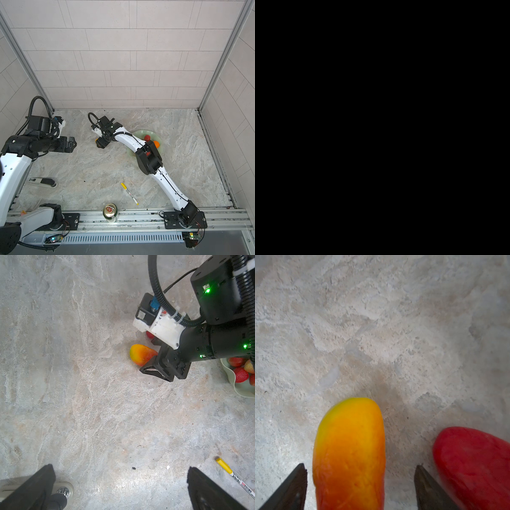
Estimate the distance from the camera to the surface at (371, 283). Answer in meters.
0.129 metres

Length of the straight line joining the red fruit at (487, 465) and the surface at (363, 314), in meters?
0.130 metres

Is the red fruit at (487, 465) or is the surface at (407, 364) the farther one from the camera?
the surface at (407, 364)

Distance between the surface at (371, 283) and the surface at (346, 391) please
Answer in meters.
0.092 metres

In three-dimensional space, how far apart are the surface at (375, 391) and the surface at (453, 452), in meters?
0.065 metres

